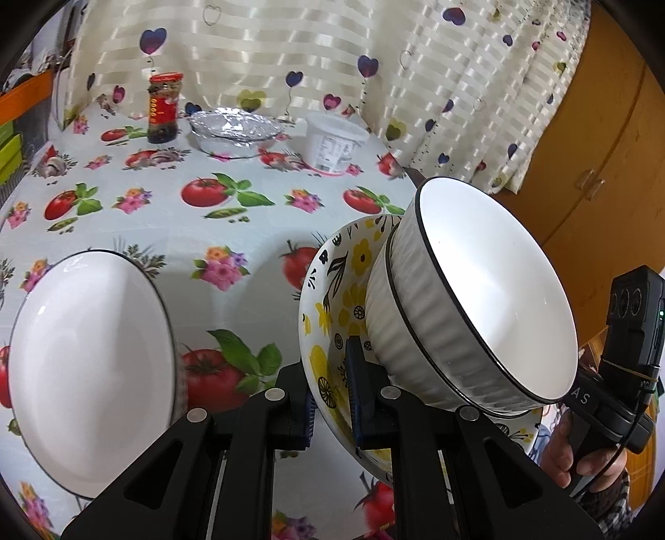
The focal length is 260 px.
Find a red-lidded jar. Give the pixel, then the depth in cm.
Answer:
[164,108], 30.1 cm

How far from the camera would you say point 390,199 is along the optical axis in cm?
44.7

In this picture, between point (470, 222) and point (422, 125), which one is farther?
point (422, 125)

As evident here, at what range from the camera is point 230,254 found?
25.4 cm

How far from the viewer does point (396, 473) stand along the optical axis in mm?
50

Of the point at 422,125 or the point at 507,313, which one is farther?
the point at 422,125

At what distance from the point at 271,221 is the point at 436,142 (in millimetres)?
739

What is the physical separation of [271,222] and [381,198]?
0.742 ft

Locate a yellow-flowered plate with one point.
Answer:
(341, 291)

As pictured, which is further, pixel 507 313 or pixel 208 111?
pixel 208 111

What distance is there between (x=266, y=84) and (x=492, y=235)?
1.956ft

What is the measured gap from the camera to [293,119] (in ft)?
1.883

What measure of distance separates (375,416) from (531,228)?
1014 mm

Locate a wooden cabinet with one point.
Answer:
[594, 150]

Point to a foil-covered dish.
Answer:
(235, 131)

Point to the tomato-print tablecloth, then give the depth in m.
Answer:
[233, 233], 0.273 m

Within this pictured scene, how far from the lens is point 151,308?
12.6cm

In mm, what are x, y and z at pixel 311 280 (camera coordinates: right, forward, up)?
(-8, 115, -1)

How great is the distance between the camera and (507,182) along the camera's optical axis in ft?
2.523

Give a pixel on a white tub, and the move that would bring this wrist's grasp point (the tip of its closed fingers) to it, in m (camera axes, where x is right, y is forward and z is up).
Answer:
(335, 143), offset (0.007, 0.247, 0.255)

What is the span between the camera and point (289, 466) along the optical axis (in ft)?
0.496

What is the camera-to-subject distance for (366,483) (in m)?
0.155

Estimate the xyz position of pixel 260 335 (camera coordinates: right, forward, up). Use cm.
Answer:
(-6.1, 21.3, -4.9)
